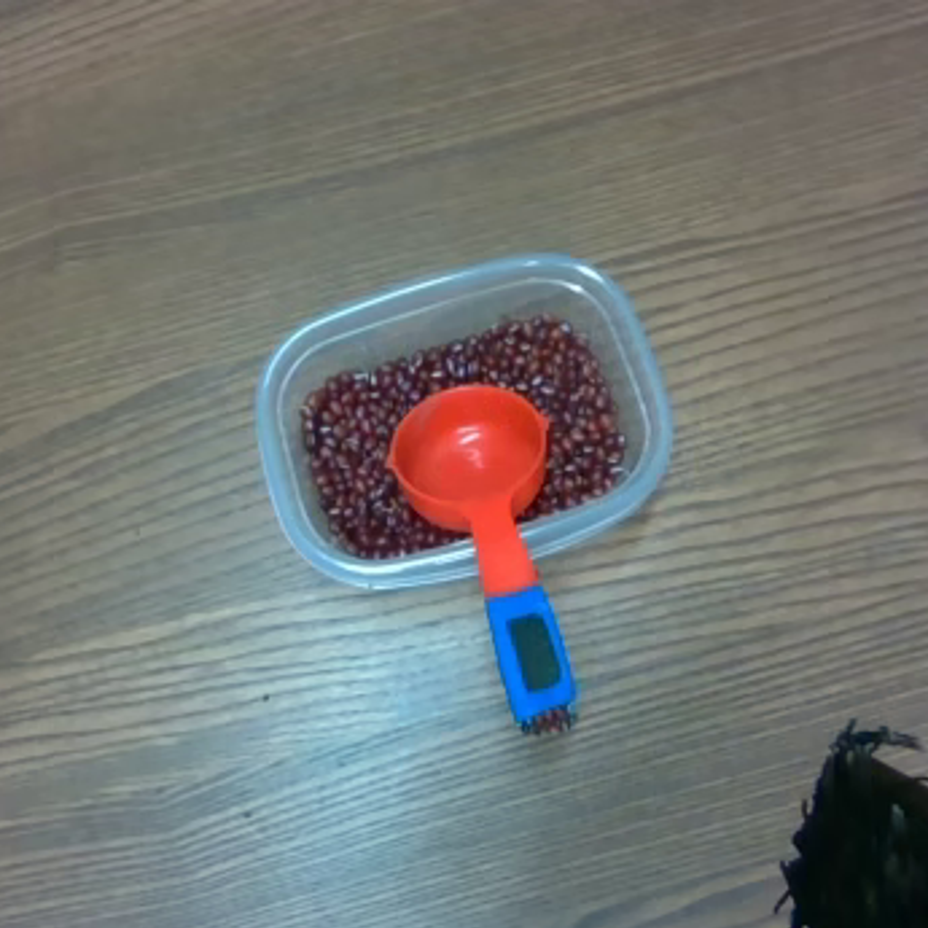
Q1. The gripper needs to line up with the blue grip; what side-to-side move does that take, in cm? Digits only. Use signs: + is right.
A1. 5

Q2. From the wrist camera view, is the orange scoop at (466, 458) on the gripper's left side?
A2. no

Q3. Distance the end effector must still advance to draw level with the orange scoop at (466, 458), in cm? Digits only.
A3. 28

Q4. After a 30 centimeters push forward along its pointing axis, is the end effector still shy of the blue grip?
A4. no

